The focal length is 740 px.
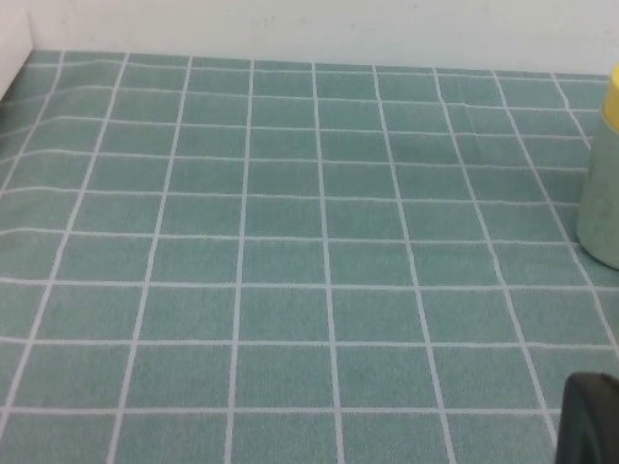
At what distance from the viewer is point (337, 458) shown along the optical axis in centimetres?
33.2

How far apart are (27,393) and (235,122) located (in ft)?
0.868

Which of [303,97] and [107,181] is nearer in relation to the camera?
[107,181]

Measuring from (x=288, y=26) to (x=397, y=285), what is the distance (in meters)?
0.291

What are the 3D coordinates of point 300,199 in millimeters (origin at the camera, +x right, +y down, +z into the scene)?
(-6, -21, 481)

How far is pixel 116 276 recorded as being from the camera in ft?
1.366

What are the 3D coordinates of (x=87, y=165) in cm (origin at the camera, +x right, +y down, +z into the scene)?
(-14.5, -4.4, 49.9)

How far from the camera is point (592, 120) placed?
1.914ft

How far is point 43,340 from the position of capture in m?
0.377

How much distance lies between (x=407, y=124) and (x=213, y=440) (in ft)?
1.019

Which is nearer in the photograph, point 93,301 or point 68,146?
point 93,301

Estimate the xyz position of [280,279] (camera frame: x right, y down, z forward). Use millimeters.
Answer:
(-16, 27, 421)

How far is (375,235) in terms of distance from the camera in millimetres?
457

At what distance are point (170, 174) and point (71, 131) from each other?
0.287ft

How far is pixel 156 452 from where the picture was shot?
0.331 m

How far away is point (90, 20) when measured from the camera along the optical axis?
61.5cm

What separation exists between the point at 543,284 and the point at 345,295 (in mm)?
116

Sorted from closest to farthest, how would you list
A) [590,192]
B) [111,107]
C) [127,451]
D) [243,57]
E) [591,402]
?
[591,402]
[127,451]
[590,192]
[111,107]
[243,57]

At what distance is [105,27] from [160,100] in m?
0.097

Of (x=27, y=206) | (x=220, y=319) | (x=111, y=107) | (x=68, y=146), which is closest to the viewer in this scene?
(x=220, y=319)

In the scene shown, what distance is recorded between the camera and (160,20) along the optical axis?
615 millimetres

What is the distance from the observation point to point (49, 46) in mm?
627

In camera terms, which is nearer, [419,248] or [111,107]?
[419,248]
